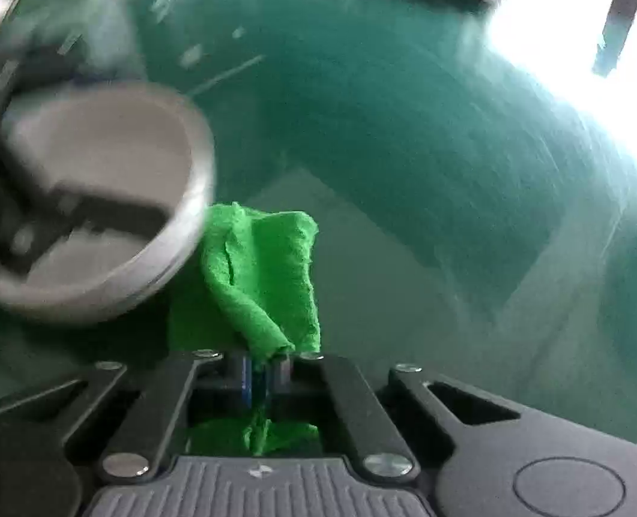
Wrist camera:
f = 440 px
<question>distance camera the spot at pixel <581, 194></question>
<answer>240 mm</answer>
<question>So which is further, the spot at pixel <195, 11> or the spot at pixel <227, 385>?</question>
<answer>The spot at pixel <195, 11></answer>
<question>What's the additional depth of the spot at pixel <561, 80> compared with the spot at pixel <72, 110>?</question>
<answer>118 mm</answer>
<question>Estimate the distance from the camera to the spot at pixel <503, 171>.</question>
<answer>247 mm</answer>
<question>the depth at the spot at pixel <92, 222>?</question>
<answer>163 mm</answer>
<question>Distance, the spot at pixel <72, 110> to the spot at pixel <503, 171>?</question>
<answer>239 mm</answer>
